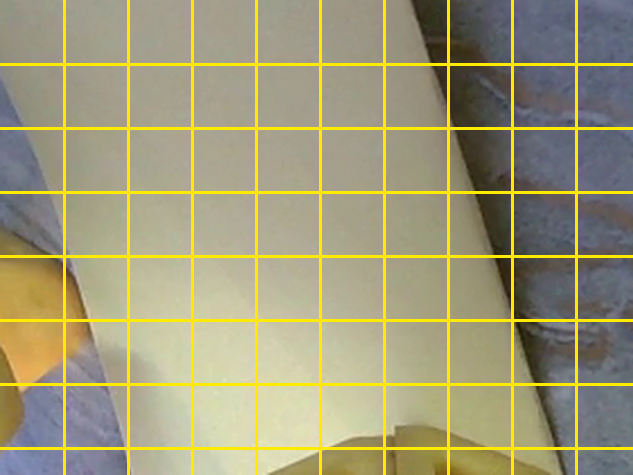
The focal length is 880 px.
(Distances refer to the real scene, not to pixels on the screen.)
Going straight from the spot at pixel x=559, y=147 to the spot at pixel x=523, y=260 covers 1.2 centimeters.
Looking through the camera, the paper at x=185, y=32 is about 9.9 centimeters away.
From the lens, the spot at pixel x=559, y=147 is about 6.7 centimeters away.
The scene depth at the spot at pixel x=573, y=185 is 6.7 centimeters.
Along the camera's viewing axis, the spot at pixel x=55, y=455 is 20.7 centimeters out.
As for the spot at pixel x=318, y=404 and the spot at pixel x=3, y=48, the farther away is the spot at pixel x=3, y=48.
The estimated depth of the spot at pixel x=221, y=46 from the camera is 9.4 centimeters.
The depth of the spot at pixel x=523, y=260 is 7.4 centimeters.
